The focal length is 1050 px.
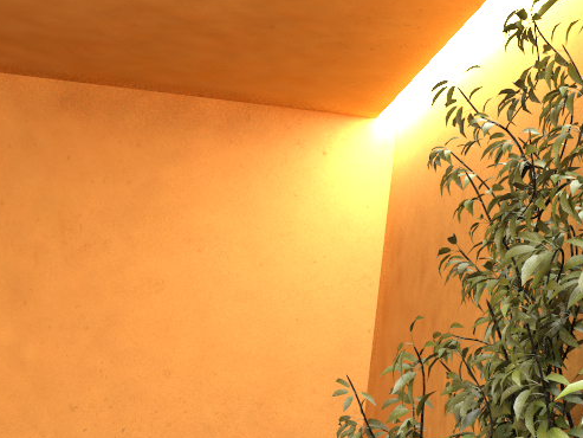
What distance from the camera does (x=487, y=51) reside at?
4459mm

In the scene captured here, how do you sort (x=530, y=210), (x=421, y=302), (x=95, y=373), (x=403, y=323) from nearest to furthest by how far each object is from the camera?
(x=530, y=210), (x=421, y=302), (x=403, y=323), (x=95, y=373)

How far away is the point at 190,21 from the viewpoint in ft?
15.5

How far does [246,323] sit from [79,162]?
1367 millimetres

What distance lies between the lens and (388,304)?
19.2 feet

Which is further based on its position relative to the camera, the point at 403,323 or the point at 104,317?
the point at 104,317

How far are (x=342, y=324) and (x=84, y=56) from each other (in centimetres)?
214

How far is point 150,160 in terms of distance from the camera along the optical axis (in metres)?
6.17

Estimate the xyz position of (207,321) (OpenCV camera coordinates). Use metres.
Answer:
(-0.49, 0.60, 6.11)

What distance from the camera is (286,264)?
20.3ft

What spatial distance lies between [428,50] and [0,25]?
6.76ft

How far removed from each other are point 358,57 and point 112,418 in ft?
8.32

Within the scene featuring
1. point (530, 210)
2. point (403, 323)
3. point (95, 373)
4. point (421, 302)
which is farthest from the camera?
point (95, 373)

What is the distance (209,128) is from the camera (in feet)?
20.4

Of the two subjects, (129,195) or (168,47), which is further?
(129,195)

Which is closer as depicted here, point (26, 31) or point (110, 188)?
point (26, 31)

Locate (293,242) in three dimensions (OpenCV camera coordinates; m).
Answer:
(0.01, 0.14, 6.21)

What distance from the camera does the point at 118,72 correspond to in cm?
583

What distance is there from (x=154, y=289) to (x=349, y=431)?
2.91 meters

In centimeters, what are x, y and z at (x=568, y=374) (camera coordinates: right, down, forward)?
(78, 45, 306)

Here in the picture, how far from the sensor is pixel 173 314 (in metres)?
6.10

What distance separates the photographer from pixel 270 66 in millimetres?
5370

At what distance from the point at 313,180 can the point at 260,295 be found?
29.5 inches
